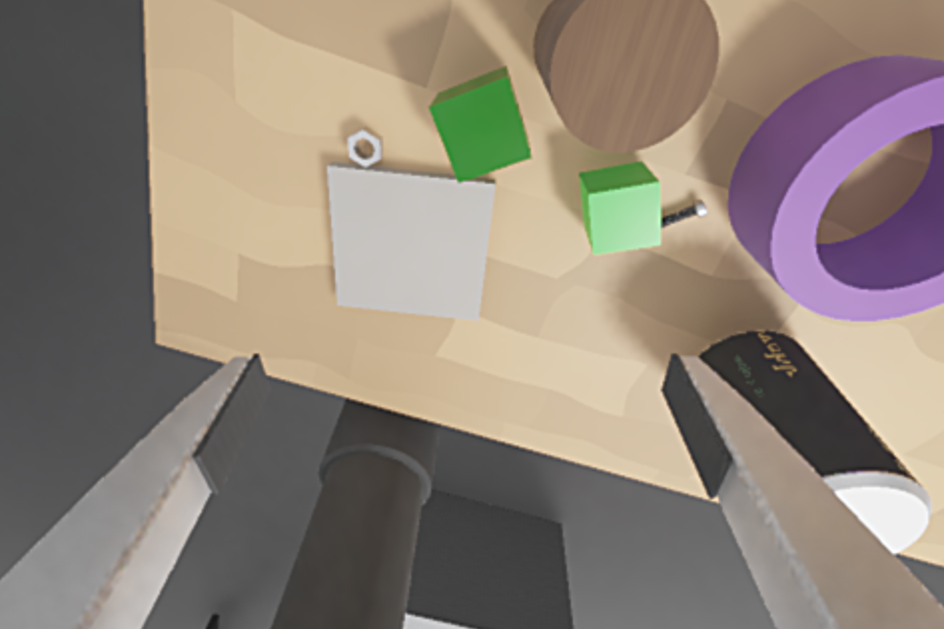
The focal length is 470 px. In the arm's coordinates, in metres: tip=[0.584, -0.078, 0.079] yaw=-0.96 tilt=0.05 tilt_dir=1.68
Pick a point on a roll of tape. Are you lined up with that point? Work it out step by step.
Roll of tape: pixel (825, 148)
Going straight down, the gripper lands at: (484, 167)
Error right in the image ≈ 0.137 m
Error up in the image ≈ 0.024 m
Image right, in the arm's axes = (cos(yaw), sin(yaw)) = (cos(-0.96), sin(-0.96)) = (0.574, -0.819)
Image up, in the arm's axes = (-sin(yaw), cos(yaw)) = (0.819, 0.574)
Move = error right * image right + error up * image up = 0.137 * (0.574, -0.819) + 0.024 * (0.819, 0.574) = (0.098, -0.098) m
New position = tip + move = (0.584, -0.078) + (0.098, -0.098) = (0.682, -0.176) m
Distance to move = sqrt(0.098^2 + (-0.098)^2) = 0.139 m
Lined up (within 0.02 m)? 0.139 >= 0.02, so no
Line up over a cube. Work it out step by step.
Cube: pixel (481, 124)
Going straight down, the gripper lands at: (484, 167)
Error right in the image ≈ 0.000 m
Error up in the image ≈ 0.029 m
Image right, in the arm's axes = (cos(yaw), sin(yaw)) = (cos(-0.96), sin(-0.96)) = (0.574, -0.819)
Image up, in the arm's axes = (-sin(yaw), cos(yaw)) = (0.819, 0.574)
Move = error right * image right + error up * image up = 0.000 * (0.574, -0.819) + 0.029 * (0.819, 0.574) = (0.024, 0.017) m
New position = tip + move = (0.584, -0.078) + (0.024, 0.017) = (0.608, -0.061) m
Distance to move = sqrt(0.024^2 + 0.017^2) = 0.029 m
Already lined up (within 0.02 m)? 0.029 >= 0.02, so no
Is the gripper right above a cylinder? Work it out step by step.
Cylinder: pixel (627, 58)
Going straight down, the gripper lands at: (484, 167)
Error right in the image ≈ 0.045 m
Error up in the image ≈ 0.060 m
Image right, in the arm's axes = (cos(yaw), sin(yaw)) = (cos(-0.96), sin(-0.96)) = (0.574, -0.819)
Image up, in the arm's axes = (-sin(yaw), cos(yaw)) = (0.819, 0.574)
Move = error right * image right + error up * image up = 0.045 * (0.574, -0.819) + 0.060 * (0.819, 0.574) = (0.075, -0.002) m
New position = tip + move = (0.584, -0.078) + (0.075, -0.002) = (0.659, -0.080) m
Distance to move = sqrt(0.075^2 + (-0.002)^2) = 0.075 m
Lined up (within 0.02 m)? 0.075 >= 0.02, so no
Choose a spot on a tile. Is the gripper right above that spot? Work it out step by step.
Tile: pixel (410, 240)
Going straight down, the gripper lands at: (484, 167)
Error right in the image ≈ -0.041 m
Error up in the image ≈ -0.040 m
Image right, in the arm's axes = (cos(yaw), sin(yaw)) = (cos(-0.96), sin(-0.96)) = (0.574, -0.819)
Image up, in the arm's axes = (-sin(yaw), cos(yaw)) = (0.819, 0.574)
Move = error right * image right + error up * image up = -0.041 * (0.574, -0.819) + (-0.040) * (0.819, 0.574) = (-0.056, 0.011) m
New position = tip + move = (0.584, -0.078) + (-0.056, 0.011) = (0.528, -0.067) m
Distance to move = sqrt((-0.056)^2 + 0.011^2) = 0.057 m
Lined up (within 0.02 m)? 0.057 >= 0.02, so no
